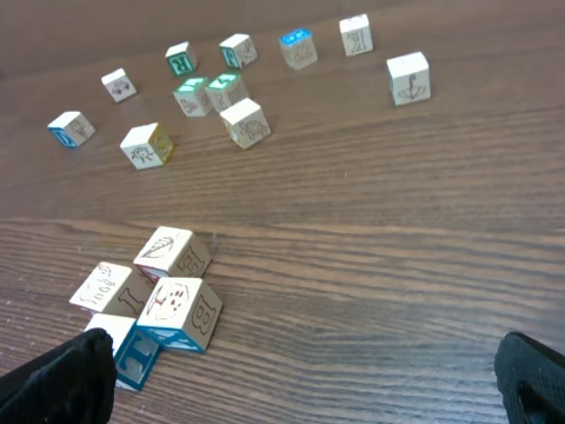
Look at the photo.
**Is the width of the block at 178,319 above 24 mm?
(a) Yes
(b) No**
(a) Yes

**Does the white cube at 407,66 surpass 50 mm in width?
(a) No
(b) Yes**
(a) No

